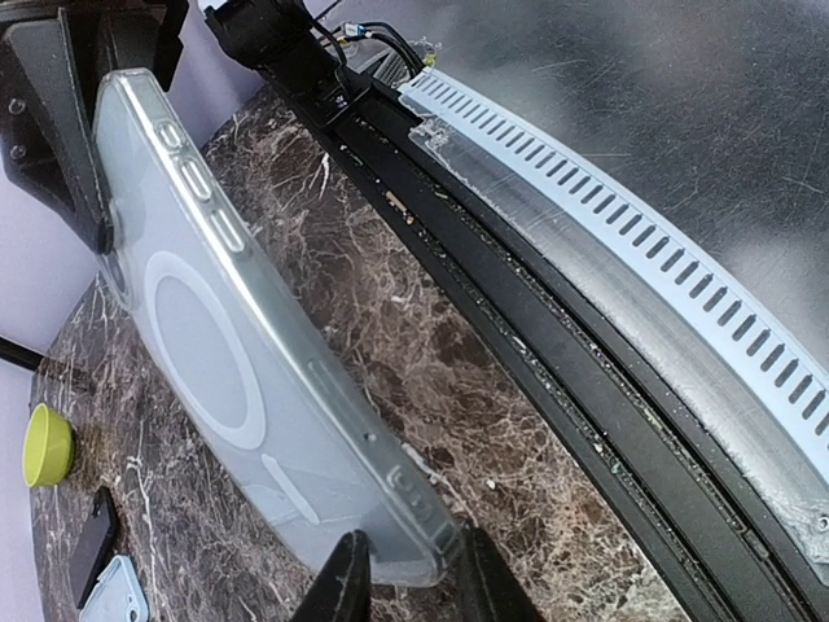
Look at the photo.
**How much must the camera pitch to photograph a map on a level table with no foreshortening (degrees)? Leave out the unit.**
36

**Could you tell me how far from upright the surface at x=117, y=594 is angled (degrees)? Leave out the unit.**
88

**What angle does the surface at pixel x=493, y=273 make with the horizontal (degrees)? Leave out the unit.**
2

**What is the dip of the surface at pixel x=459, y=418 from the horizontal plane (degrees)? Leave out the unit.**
0

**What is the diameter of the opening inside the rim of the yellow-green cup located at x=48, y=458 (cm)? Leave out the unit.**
10.6

